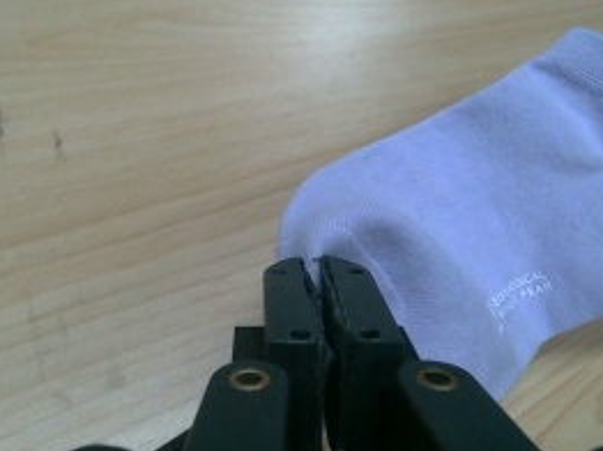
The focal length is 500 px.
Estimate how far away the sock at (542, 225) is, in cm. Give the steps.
Physical size ≈ 7.9 cm
Opposite edges: (472, 97), (594, 319)
Apparent size = √((594 − 472)² + (319 − 97)²) = 253 px
Depth = focal length × physical size ÷ apparent size = 500 × 7.9 ÷ 253 = 15.6 cm
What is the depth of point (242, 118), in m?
0.214
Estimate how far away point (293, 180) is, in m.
0.201
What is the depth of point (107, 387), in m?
0.155
